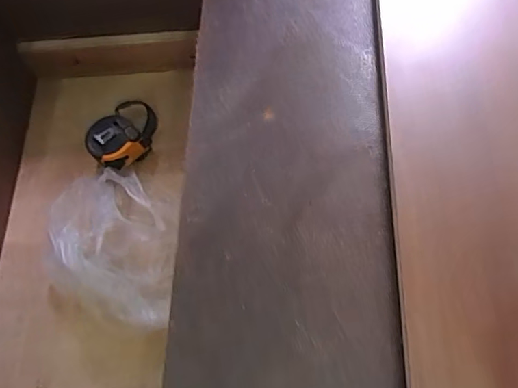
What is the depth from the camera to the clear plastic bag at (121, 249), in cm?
50.3
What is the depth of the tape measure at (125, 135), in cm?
57.1
